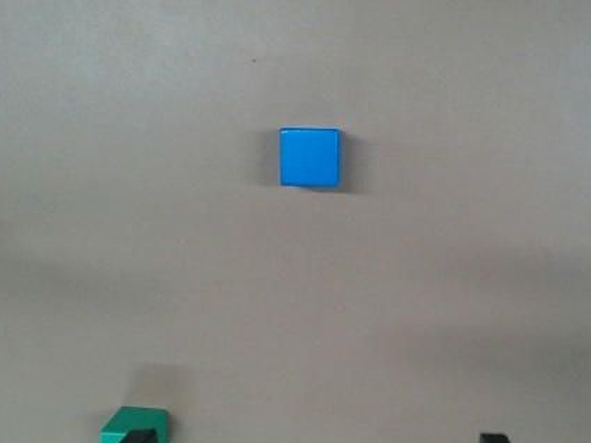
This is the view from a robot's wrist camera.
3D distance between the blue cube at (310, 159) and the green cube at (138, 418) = 33 centimeters
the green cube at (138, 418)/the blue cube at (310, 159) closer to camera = the blue cube
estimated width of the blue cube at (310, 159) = 5 centimeters
